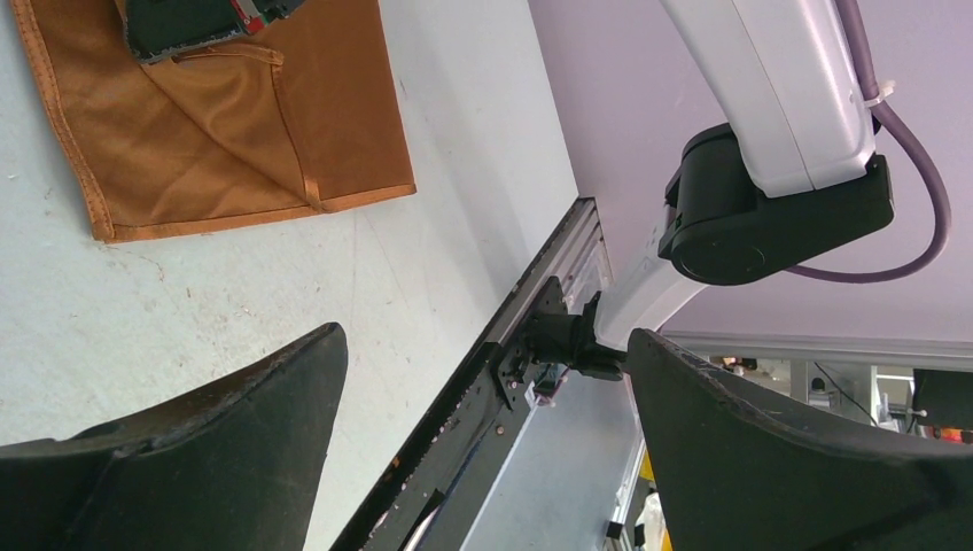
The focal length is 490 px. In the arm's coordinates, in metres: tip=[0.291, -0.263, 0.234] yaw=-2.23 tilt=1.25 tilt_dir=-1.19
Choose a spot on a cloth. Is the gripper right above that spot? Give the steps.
Cloth: pixel (241, 134)
Spot straight below the gripper: (146, 329)
Offset right in the picture ≈ 0.049 m
Offset up in the picture ≈ 0.125 m
Picture right, in the arm's axes = (cos(yaw), sin(yaw)) = (cos(-2.23), sin(-2.23)) = (-0.612, -0.790)
Picture up, in the arm's axes = (-sin(yaw), cos(yaw)) = (0.790, -0.612)
Move = offset right * picture right + offset up * picture up = 0.049 * (-0.612, -0.790) + 0.125 * (0.790, -0.612) = (0.069, -0.115) m
Goal = tip + move = (0.291, -0.263) + (0.069, -0.115) = (0.360, -0.378) m
Distance to move = sqrt(0.069^2 + (-0.115)^2) = 0.134 m
Lined up (within 0.02 m)? 0.134 >= 0.02, so no
